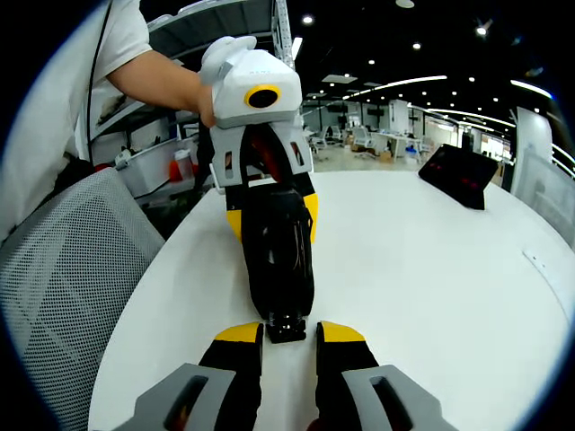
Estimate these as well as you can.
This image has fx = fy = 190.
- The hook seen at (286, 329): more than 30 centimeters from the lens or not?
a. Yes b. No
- b.
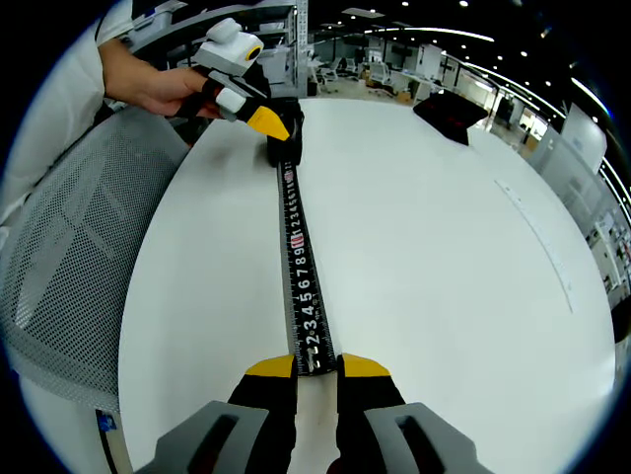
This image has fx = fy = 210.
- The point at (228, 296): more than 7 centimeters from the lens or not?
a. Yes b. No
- a.
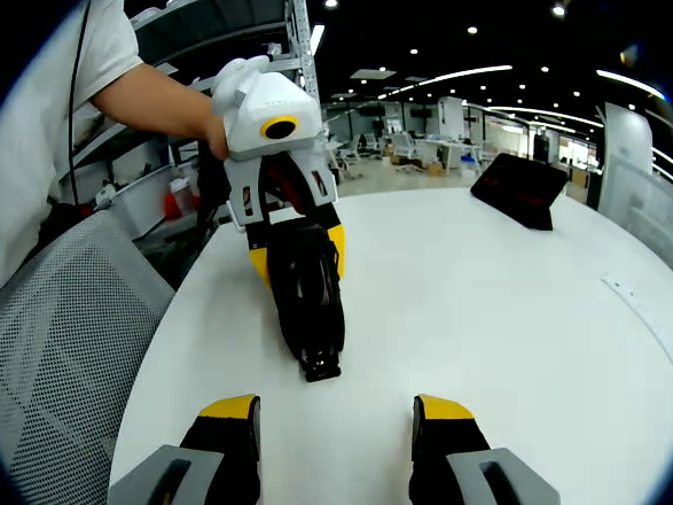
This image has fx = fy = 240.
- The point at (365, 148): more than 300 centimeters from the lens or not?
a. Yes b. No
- a.
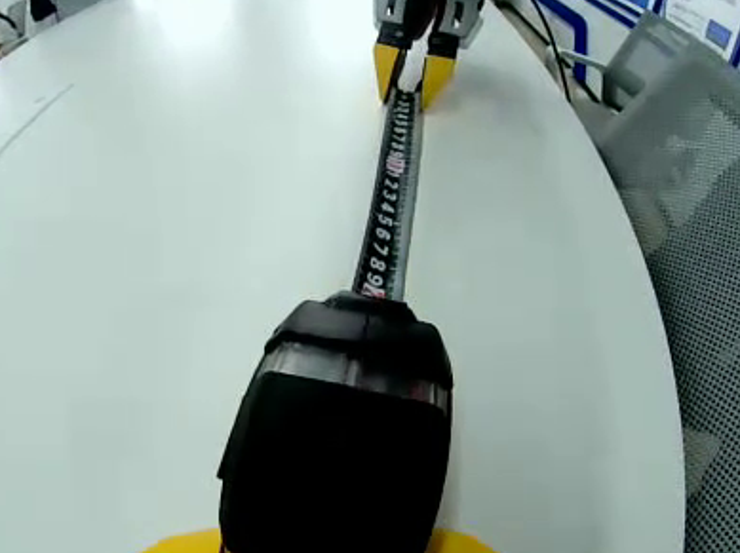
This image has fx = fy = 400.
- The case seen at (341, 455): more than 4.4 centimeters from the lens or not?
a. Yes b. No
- a.
